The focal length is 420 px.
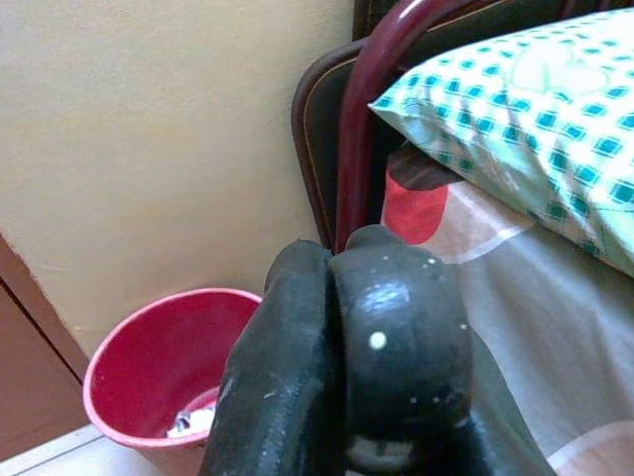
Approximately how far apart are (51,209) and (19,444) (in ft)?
1.662

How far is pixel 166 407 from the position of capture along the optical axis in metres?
0.747

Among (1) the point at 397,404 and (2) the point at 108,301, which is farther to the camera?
(2) the point at 108,301

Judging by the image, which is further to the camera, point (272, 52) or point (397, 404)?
point (272, 52)

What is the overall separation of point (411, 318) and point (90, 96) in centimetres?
52.7

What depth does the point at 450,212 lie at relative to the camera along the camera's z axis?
0.445 m

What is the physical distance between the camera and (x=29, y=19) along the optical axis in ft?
1.375

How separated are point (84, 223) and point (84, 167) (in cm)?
8.5

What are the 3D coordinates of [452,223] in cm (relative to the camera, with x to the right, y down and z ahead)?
(14.5, -1.6, 44.5)

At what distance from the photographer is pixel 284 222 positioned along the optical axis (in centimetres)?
70.2

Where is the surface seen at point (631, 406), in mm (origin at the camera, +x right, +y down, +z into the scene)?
(241, 129, 319)

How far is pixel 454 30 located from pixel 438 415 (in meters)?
0.534

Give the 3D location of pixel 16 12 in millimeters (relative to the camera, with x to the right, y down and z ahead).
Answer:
(-299, -224, 413)

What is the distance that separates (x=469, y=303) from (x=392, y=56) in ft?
0.951

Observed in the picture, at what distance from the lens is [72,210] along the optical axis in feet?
1.800

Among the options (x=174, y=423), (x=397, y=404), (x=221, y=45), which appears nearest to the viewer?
(x=397, y=404)

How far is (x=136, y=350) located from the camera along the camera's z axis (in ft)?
2.207

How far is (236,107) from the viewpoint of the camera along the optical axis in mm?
555

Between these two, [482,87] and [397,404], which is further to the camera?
[482,87]

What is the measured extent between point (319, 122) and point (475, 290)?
0.299 metres

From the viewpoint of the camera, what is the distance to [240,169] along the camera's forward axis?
61.0 cm

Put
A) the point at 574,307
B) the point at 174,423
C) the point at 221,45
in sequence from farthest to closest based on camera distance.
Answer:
the point at 174,423 → the point at 221,45 → the point at 574,307

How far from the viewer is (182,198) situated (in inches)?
23.67
